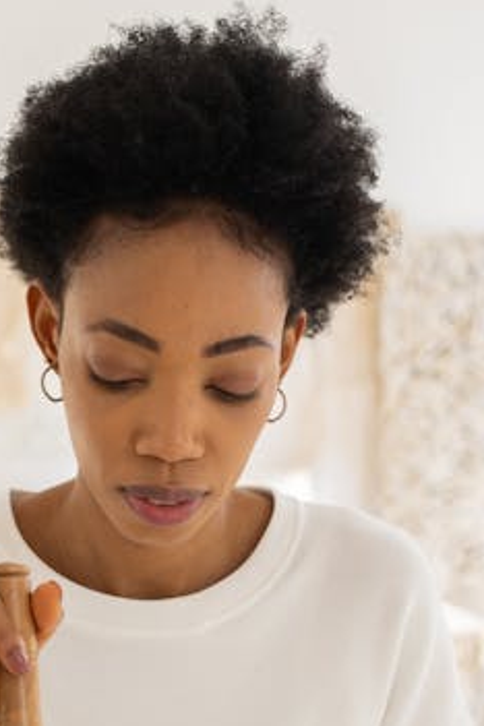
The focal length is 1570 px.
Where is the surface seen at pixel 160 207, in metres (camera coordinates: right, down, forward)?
(-0.07, -0.13, 1.29)

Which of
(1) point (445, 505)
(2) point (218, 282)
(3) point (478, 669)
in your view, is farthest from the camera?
(1) point (445, 505)

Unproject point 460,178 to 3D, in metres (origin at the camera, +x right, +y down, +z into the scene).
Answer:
(0.77, -0.64, 5.68)

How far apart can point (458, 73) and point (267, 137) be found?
4.50 meters

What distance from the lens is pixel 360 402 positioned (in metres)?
5.59

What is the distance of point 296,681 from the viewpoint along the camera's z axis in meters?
1.38

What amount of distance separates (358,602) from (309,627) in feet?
0.17

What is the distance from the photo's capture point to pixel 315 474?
218 inches

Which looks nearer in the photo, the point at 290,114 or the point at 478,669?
the point at 290,114

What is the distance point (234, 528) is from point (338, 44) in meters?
4.35

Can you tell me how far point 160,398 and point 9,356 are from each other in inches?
167

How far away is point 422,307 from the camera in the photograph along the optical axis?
5579mm

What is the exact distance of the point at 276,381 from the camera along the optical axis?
133 centimetres

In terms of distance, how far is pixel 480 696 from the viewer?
12.3 ft

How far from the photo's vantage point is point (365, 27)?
18.6ft

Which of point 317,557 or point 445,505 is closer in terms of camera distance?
point 317,557

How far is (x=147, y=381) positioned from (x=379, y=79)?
14.9 feet

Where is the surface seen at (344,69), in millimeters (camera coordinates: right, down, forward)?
(355, -1023, 5657)

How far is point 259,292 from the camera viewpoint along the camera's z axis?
1.30 meters

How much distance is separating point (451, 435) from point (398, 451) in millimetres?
197

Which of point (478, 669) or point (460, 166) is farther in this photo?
point (460, 166)

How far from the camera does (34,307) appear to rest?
1454 mm

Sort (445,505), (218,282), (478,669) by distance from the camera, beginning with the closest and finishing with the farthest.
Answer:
(218,282), (478,669), (445,505)
